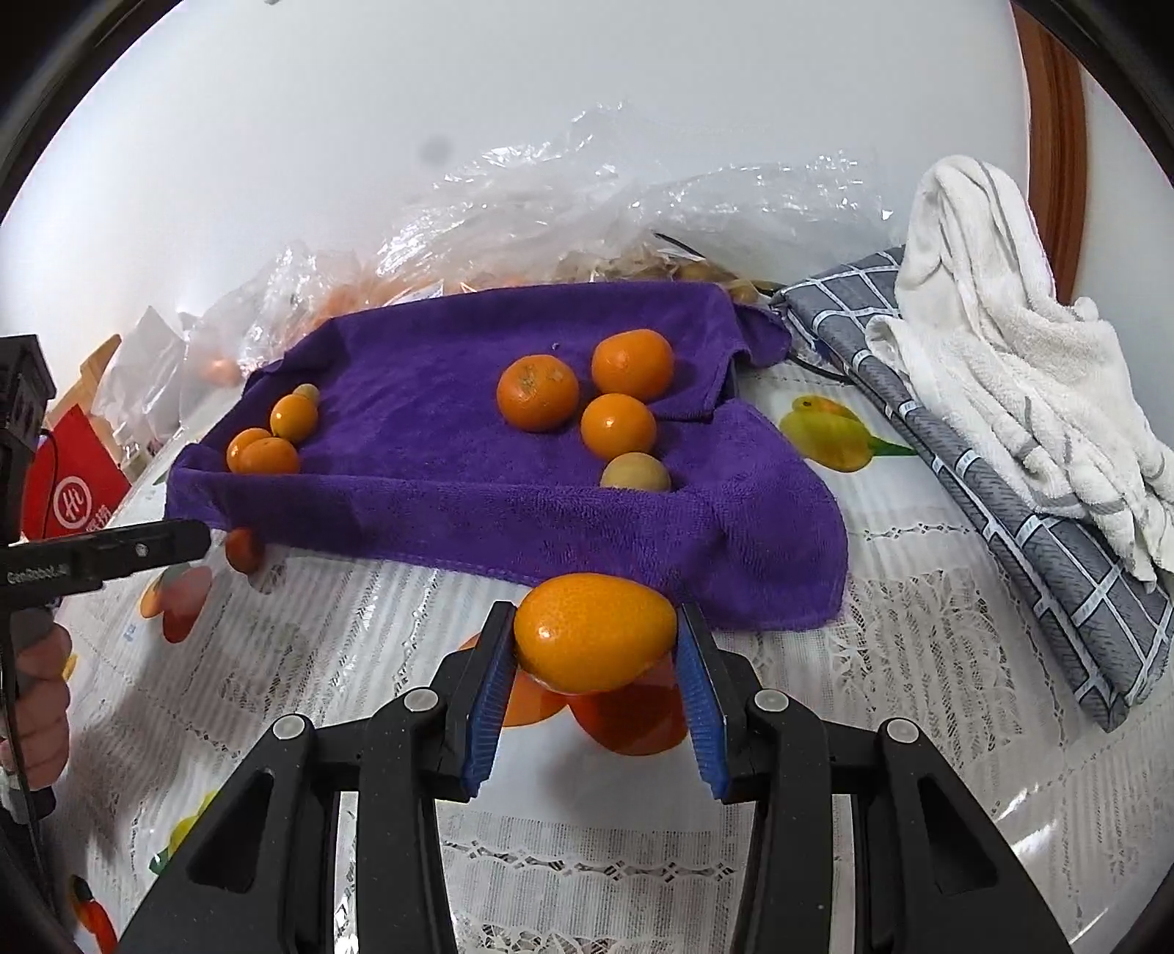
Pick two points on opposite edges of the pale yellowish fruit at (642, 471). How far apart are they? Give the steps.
Physical span ≈ 2.4 cm
Edges: (605, 468), (668, 474)
Apparent span = sqrt((668 - 605)^2 + (474 - 468)^2) = 63 px
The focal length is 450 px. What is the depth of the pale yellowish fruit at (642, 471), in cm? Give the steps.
Distance from the camera = focal length * physical span / apparent span = 450 * 2.4 / 63 = 17.1 cm
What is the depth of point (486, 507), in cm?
15.2
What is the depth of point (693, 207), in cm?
25.0
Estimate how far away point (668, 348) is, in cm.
21.4
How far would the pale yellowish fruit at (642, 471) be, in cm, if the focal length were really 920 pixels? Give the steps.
Distance from the camera = focal length * physical span / apparent span = 920 * 2.4 / 63 = 35.0 cm
